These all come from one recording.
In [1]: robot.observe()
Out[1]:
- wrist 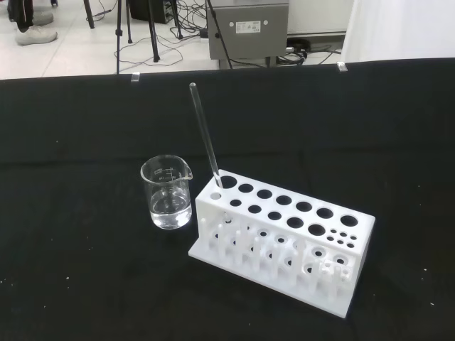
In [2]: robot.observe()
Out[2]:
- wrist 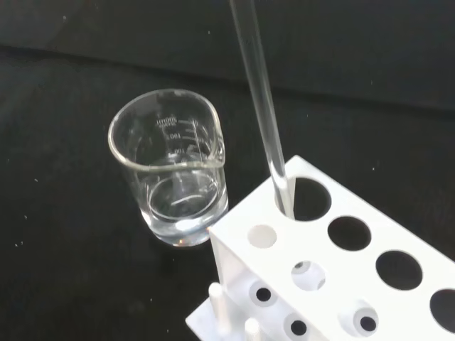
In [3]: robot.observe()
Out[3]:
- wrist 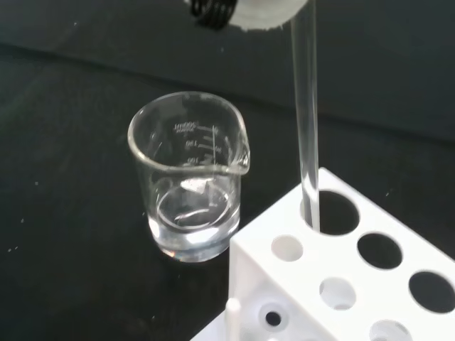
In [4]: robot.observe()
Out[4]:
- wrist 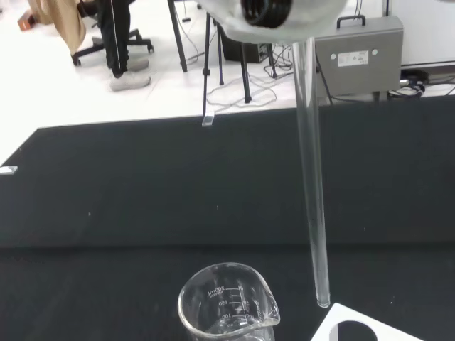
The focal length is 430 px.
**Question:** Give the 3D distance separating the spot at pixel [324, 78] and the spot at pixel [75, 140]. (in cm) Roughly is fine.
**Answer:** Measured in 3D, the distance from the spot at pixel [324, 78] to the spot at pixel [75, 140] is 157 cm.

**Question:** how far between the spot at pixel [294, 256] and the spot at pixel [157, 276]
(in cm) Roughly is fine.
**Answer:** Taking depth into account, the spot at pixel [294, 256] and the spot at pixel [157, 276] are 15 cm apart.

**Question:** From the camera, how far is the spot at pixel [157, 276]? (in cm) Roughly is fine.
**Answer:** Along the camera's viewing axis, the spot at pixel [157, 276] is 48 cm out.

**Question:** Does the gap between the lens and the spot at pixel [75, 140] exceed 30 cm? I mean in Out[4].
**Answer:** Yes.

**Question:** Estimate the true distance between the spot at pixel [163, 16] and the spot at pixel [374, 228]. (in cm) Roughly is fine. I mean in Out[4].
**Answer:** A string stretched from the spot at pixel [163, 16] to the spot at pixel [374, 228] would measure 433 cm.

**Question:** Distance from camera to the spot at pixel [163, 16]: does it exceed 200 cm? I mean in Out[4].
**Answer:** Yes.

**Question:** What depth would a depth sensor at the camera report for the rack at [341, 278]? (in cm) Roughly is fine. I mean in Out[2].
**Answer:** Along the camera's viewing axis, the rack at [341, 278] is 21 cm out.

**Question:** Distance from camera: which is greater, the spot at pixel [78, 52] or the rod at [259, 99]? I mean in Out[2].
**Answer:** Of the spot at pixel [78, 52] and the rod at [259, 99], the one farther from the camera is the spot at pixel [78, 52].

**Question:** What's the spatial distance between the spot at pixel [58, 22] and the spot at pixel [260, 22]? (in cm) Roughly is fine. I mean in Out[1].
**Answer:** The distance from the spot at pixel [58, 22] to the spot at pixel [260, 22] is 174 cm.

